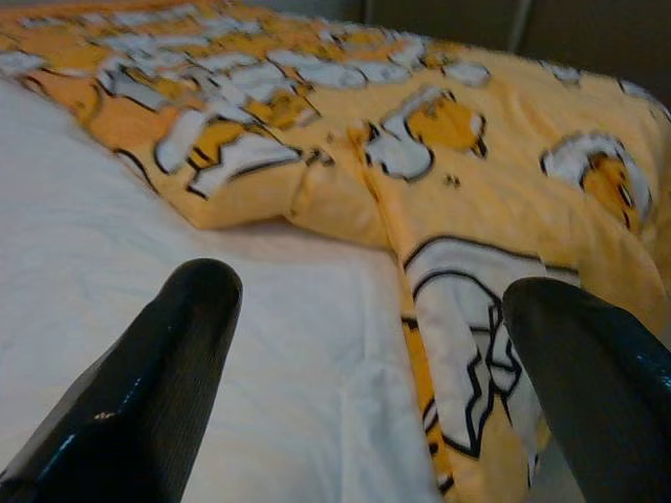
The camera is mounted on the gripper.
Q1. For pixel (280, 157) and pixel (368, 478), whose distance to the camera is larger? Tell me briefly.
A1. Pixel (280, 157), by depth.

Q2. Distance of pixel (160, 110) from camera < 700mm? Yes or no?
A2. yes

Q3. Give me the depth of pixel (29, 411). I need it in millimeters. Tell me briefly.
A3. It's 239mm away.

